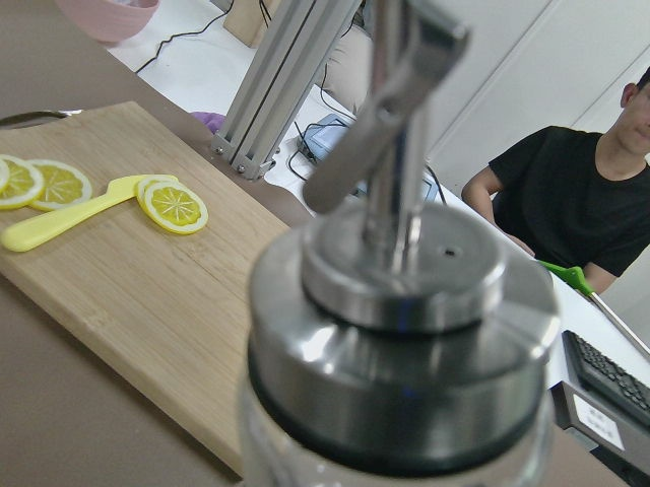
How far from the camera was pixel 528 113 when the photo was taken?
2140mm

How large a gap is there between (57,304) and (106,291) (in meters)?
0.03

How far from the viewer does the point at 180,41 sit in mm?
977

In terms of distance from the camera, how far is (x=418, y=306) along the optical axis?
0.14m

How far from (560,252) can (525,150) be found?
32.4cm

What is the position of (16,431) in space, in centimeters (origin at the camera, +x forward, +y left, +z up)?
(26.0, 17.3, -10.6)

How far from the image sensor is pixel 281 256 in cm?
18.2

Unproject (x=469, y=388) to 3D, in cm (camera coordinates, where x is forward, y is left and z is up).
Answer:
(13.9, -4.2, -4.3)

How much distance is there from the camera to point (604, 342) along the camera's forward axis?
40.72 inches

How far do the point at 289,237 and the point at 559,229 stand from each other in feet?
4.53

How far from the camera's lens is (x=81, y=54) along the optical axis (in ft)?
1.81

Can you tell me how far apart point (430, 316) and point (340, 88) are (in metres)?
1.20

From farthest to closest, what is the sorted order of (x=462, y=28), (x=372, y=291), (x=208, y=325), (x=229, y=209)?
1. (x=229, y=209)
2. (x=208, y=325)
3. (x=372, y=291)
4. (x=462, y=28)

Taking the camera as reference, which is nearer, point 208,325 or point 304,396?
point 304,396

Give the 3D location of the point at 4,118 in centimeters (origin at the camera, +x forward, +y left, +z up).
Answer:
(40.6, 27.9, 10.8)

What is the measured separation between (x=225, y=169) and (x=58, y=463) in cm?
34.3

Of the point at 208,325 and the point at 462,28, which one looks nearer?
the point at 462,28

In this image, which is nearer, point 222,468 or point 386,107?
point 386,107

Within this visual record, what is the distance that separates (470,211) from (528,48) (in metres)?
1.25

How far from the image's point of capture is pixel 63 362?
0.984ft

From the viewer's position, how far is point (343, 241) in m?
0.16

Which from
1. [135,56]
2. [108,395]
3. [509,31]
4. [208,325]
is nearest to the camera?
[108,395]

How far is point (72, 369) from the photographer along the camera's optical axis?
30.0cm
